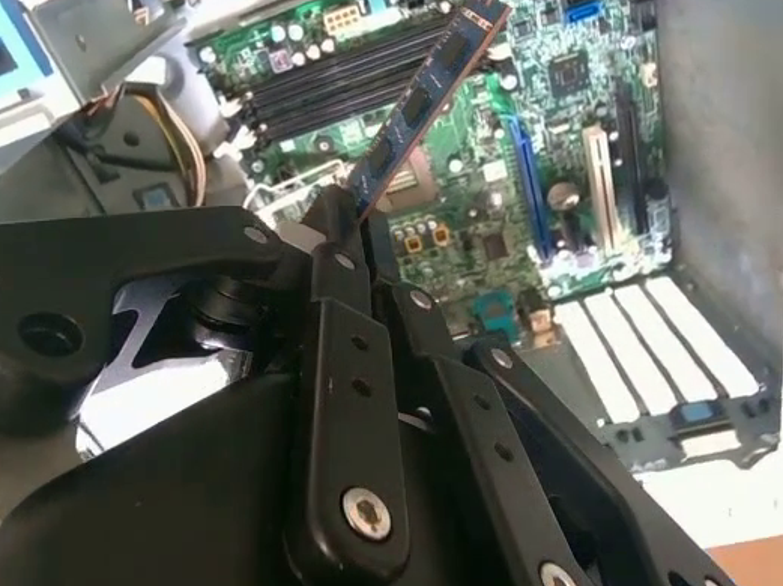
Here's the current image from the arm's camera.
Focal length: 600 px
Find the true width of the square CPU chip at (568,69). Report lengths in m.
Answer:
roughly 0.022 m
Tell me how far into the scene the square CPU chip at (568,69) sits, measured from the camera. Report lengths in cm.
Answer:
roughly 33.5 cm
